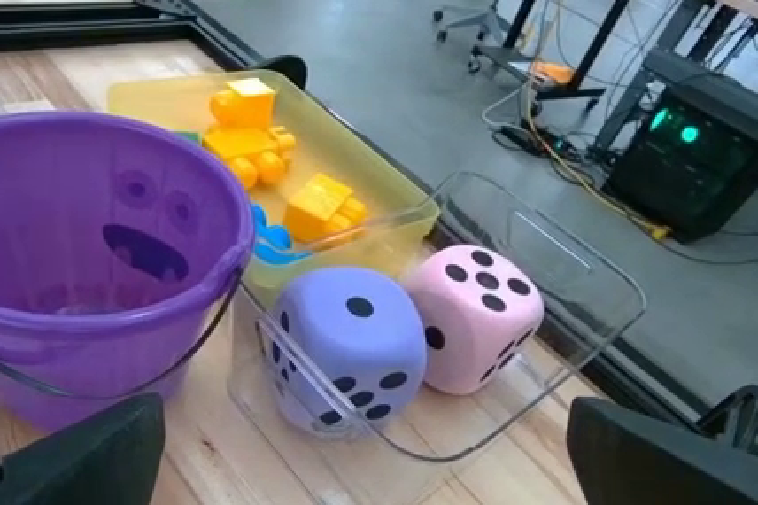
Can you tell which is nearer the fingertips, the purple cup near (64,220) or the purple die near (344,310)?
purple die
Fingertips to the pink die near (479,300): how far (cm)? Digits only.
28.8
